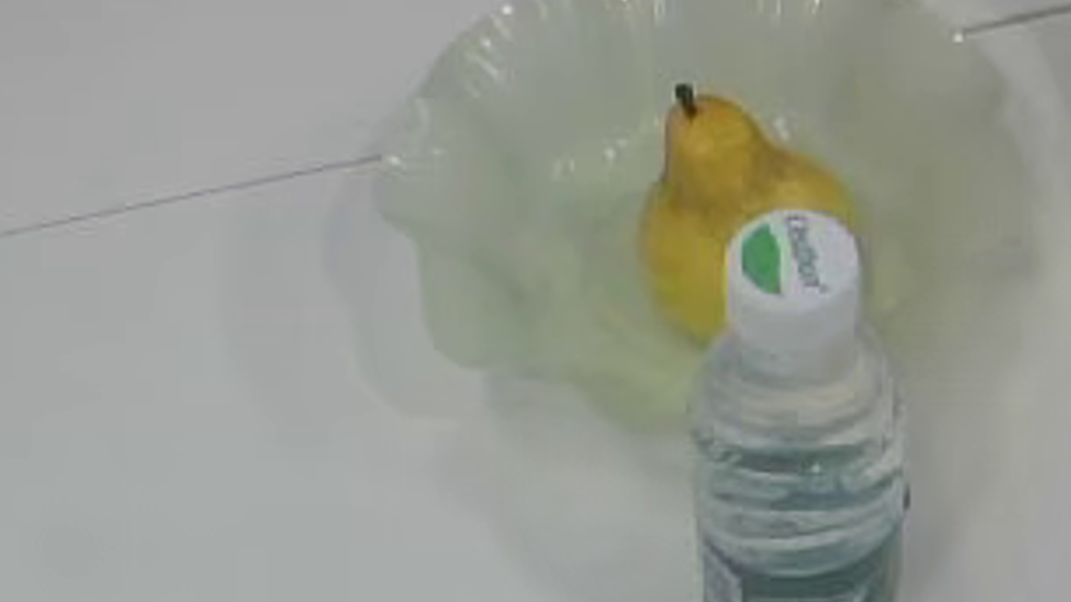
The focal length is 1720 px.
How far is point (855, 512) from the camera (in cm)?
44.5
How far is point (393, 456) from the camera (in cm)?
59.0
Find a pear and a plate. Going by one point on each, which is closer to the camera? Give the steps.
Pear: pixel (705, 197), depth ≈ 55.2 cm
Plate: pixel (516, 152), depth ≈ 62.9 cm
Compare the depths: 55.2 < 62.9
Answer: pear
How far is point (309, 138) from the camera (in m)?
0.674
